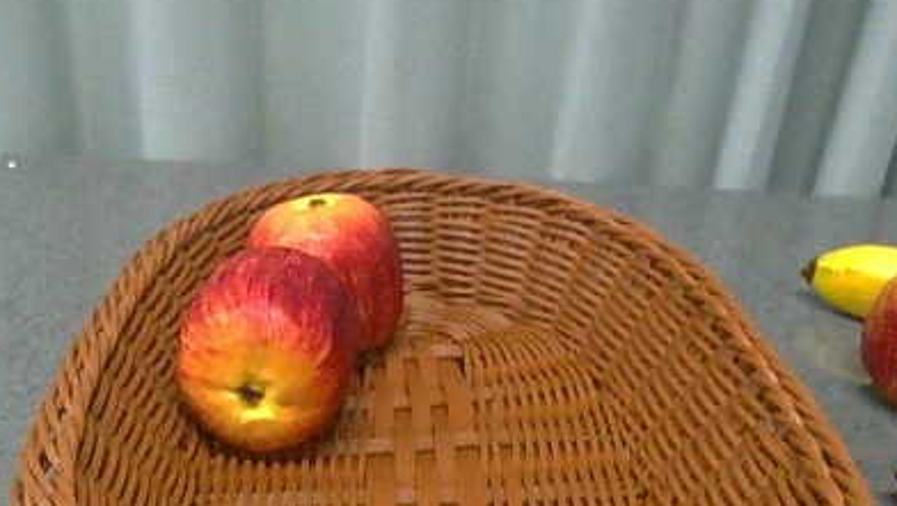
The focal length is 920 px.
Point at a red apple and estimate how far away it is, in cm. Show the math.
Position in the image: (330, 227)
Edges: (287, 202), (402, 310)
Apparent size = sqrt((402 - 287)**2 + (310 - 202)**2) = 158 px
Actual size ~ 6.7 cm
Distance = focal length * actual size / apparent size = 920 * 6.7 / 158 = 39.0 cm
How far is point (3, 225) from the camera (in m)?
0.56
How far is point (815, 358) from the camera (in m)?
0.45
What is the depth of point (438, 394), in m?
0.39
